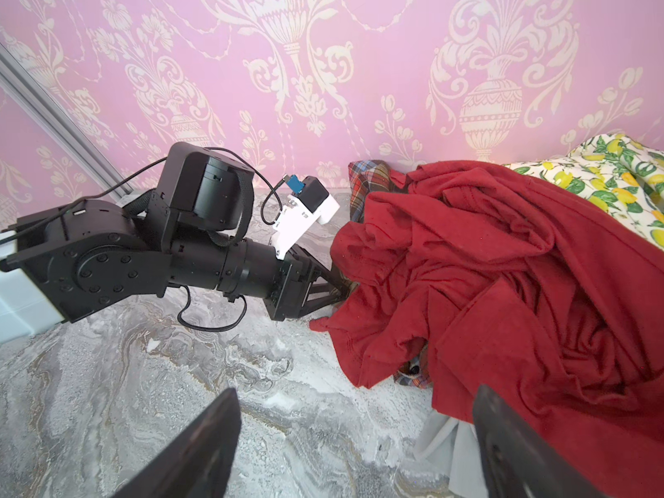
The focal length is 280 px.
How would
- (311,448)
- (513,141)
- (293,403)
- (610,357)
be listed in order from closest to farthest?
1. (610,357)
2. (311,448)
3. (293,403)
4. (513,141)

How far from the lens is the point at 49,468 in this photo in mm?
354

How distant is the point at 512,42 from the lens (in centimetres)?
31.6

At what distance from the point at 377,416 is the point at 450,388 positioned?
9.1cm

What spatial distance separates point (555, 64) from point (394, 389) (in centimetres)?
41.0

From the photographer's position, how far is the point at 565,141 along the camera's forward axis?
0.375 meters

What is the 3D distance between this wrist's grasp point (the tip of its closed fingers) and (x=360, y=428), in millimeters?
227

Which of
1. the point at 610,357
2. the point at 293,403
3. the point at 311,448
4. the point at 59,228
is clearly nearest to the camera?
the point at 610,357

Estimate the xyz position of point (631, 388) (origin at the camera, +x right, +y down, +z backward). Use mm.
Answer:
(215, 94, -186)

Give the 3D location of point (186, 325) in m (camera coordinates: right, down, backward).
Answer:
(-0.201, 0.101, -0.413)

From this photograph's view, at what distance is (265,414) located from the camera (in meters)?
0.321

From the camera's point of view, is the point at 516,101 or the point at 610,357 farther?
the point at 516,101

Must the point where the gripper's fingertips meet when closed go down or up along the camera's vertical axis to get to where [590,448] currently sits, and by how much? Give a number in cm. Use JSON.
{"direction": "down", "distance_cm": 7.4}

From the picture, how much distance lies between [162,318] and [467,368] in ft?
1.424

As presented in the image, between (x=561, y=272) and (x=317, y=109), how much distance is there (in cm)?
39.8

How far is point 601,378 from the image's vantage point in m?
0.190

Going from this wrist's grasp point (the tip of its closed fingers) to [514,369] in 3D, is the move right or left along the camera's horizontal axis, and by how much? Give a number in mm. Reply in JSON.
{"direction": "right", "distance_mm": 140}

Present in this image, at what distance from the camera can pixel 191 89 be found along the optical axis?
1.674ft

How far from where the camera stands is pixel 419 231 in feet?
0.868

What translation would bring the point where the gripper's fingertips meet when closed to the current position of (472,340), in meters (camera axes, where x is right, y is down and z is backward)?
(0.110, 0.023, -0.130)

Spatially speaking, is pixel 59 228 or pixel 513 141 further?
pixel 513 141

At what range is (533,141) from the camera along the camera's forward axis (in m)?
0.389

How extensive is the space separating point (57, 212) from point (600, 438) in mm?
420

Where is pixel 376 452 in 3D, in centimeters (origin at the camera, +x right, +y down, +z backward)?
(4.4, 18.3, -27.0)

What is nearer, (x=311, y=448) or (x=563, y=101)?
(x=311, y=448)

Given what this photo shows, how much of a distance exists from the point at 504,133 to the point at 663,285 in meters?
0.288

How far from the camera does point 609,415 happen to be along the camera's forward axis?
184 mm
